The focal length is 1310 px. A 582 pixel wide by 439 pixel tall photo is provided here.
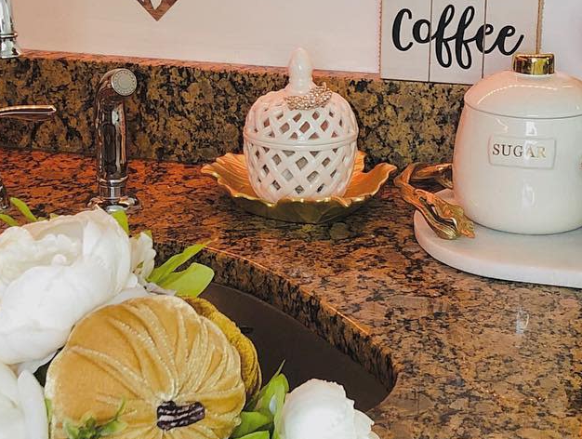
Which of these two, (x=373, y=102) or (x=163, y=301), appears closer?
(x=163, y=301)

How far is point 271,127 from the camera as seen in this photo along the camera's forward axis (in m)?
1.34

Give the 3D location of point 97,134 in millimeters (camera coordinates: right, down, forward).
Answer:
(-211, -93, 1420)

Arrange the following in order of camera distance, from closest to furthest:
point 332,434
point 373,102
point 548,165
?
1. point 332,434
2. point 548,165
3. point 373,102

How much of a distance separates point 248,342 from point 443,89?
0.75 metres

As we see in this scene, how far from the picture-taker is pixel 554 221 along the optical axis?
128 centimetres

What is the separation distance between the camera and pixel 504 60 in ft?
4.79

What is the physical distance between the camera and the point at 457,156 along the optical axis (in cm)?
131

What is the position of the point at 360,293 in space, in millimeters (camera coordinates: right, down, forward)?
(63, 67, 1199)

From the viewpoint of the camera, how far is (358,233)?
1354mm

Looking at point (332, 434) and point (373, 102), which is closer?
point (332, 434)

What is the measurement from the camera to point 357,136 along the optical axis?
1.45 meters

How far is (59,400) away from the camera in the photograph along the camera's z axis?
696 millimetres

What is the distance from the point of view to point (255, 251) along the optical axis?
1.31 metres

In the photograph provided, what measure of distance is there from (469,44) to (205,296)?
41cm

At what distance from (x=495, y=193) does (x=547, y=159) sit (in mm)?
61

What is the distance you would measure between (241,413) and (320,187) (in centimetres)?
63

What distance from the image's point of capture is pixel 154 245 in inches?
53.0

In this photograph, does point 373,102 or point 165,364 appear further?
point 373,102

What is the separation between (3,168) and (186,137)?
0.22 meters

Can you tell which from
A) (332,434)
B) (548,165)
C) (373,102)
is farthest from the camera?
(373,102)

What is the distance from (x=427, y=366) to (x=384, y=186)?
46 centimetres

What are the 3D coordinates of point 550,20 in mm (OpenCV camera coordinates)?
(285, -218, 1445)
